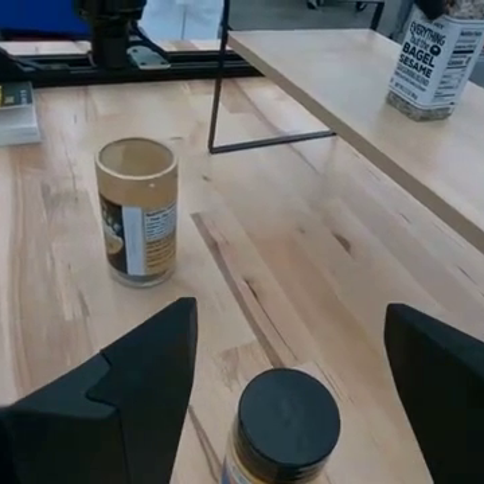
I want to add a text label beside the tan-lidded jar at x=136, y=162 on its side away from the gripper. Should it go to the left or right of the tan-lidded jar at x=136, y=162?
left
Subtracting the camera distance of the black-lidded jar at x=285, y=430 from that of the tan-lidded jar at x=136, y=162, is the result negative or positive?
positive
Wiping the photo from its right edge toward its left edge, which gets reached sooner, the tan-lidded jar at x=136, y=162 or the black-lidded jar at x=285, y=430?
the black-lidded jar
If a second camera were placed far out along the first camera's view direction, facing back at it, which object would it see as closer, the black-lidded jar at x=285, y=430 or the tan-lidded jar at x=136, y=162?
the tan-lidded jar
